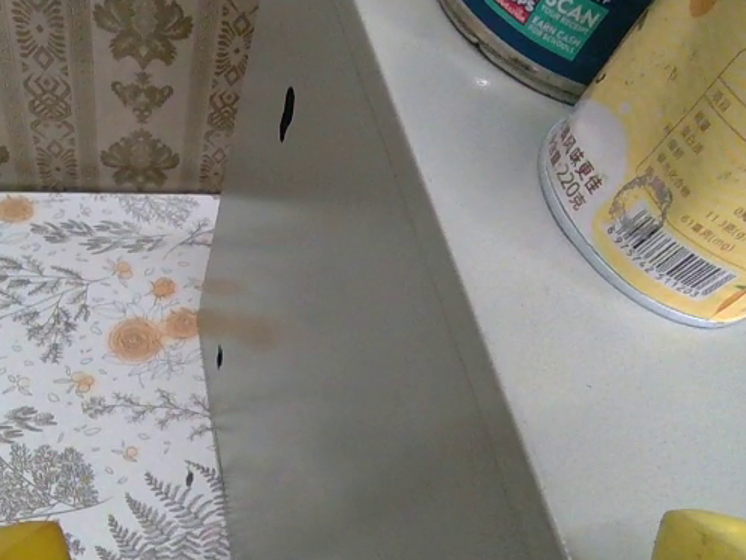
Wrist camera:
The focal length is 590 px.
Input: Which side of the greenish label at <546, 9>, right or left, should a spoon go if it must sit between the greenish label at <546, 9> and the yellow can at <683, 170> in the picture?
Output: Right
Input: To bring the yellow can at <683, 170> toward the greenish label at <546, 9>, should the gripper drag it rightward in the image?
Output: No
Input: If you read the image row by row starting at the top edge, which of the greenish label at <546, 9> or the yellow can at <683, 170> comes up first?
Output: The greenish label
